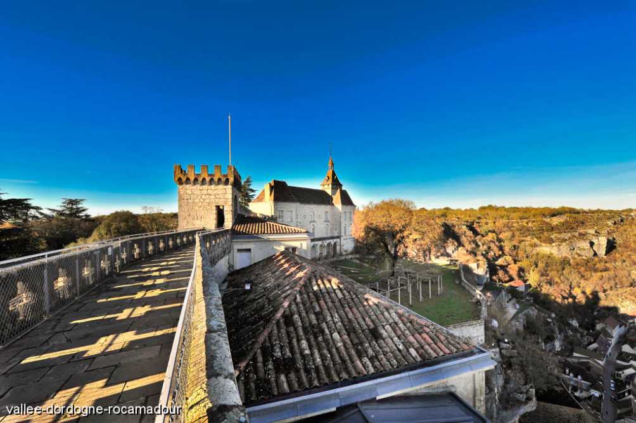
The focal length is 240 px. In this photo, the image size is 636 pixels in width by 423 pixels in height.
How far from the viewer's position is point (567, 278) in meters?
52.1

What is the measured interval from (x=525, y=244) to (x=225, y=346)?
86633 millimetres

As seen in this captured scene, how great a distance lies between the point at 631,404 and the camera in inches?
864

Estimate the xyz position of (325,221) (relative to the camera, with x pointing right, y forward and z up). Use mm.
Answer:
(1463, 47719, -1972)

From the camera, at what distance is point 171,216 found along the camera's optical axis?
49469 millimetres

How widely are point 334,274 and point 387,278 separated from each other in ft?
49.0

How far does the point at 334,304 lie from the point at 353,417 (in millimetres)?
2895

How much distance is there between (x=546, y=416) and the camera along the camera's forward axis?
17125mm

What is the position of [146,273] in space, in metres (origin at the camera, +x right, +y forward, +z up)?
(-5.70, 7.90, -2.05)

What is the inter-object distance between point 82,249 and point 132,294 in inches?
95.6

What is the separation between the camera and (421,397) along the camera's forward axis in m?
5.56

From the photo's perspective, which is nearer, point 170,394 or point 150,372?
point 170,394

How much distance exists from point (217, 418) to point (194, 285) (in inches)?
120

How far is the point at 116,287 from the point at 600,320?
226ft

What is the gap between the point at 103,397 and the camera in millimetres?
2271

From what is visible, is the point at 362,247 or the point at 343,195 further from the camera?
the point at 343,195

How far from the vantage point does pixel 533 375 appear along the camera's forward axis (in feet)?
63.0

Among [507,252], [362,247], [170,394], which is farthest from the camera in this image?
[507,252]

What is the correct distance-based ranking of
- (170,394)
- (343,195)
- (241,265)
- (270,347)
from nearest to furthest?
(170,394) < (270,347) < (241,265) < (343,195)

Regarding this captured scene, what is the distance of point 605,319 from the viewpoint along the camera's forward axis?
135ft

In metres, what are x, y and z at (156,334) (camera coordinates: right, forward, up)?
(-2.42, 3.55, -1.84)

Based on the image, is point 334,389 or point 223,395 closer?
point 223,395

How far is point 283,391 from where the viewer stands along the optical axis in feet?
14.6
